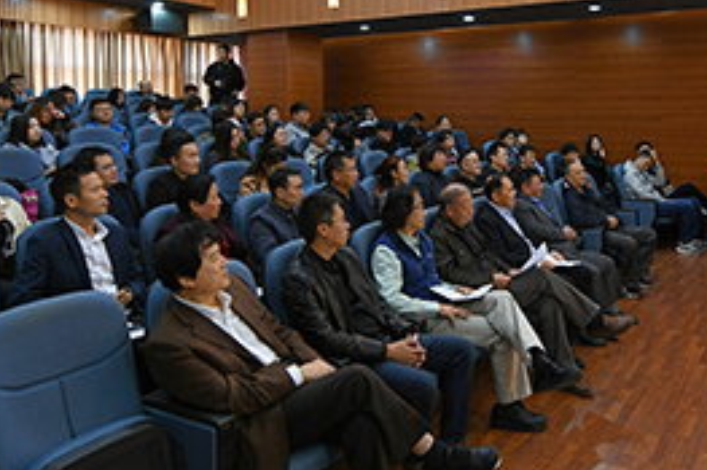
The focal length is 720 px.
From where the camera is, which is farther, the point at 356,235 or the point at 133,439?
the point at 356,235

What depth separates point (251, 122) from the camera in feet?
24.3

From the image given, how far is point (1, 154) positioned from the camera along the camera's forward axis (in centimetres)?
440

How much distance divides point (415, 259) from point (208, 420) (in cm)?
133

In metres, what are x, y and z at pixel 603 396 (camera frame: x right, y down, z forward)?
(1.20, 0.75, 3.38)

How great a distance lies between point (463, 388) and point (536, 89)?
706 cm

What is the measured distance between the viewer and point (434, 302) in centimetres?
308

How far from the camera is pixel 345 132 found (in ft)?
24.8

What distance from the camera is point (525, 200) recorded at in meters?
4.48

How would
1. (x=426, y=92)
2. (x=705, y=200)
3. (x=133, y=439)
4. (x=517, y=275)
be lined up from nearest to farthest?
1. (x=133, y=439)
2. (x=517, y=275)
3. (x=705, y=200)
4. (x=426, y=92)

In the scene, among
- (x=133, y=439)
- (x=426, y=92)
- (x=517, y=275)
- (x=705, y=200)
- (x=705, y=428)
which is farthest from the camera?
(x=426, y=92)

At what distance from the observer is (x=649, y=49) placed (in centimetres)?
806

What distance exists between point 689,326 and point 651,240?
1202 mm

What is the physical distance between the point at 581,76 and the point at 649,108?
97cm

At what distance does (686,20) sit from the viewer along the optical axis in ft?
25.3

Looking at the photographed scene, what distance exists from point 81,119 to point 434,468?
610cm

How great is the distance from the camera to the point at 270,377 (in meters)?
2.25

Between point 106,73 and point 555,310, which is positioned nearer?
point 555,310

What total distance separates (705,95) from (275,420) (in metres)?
7.32

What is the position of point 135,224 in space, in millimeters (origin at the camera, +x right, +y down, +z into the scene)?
(-1161, -93, 4248)

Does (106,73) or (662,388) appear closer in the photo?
(662,388)

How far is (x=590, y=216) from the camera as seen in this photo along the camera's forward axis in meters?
5.18

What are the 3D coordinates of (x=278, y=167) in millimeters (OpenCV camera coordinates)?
(-365, -371, 3853)
